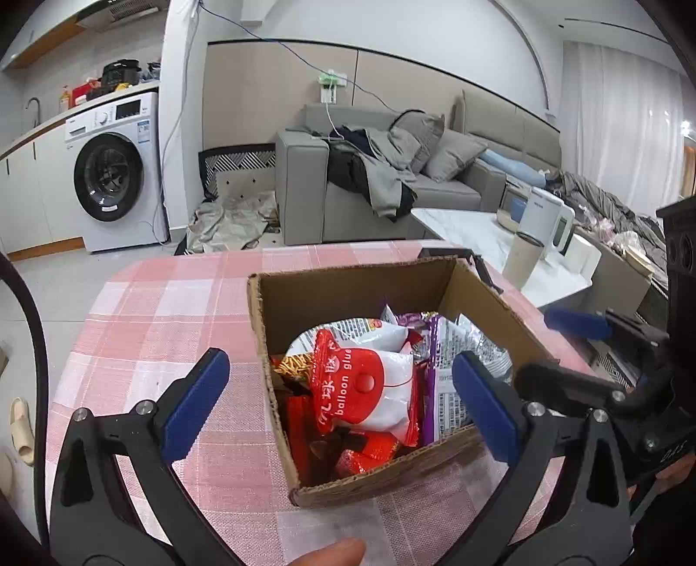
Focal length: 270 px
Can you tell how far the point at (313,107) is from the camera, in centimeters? 196.8 cm
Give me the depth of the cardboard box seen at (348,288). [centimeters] 28.2 cm
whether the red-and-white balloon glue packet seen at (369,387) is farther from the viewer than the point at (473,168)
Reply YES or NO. NO
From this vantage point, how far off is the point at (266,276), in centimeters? 24.6 cm
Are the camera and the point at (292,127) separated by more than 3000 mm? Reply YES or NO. NO
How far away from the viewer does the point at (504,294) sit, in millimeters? 487 mm
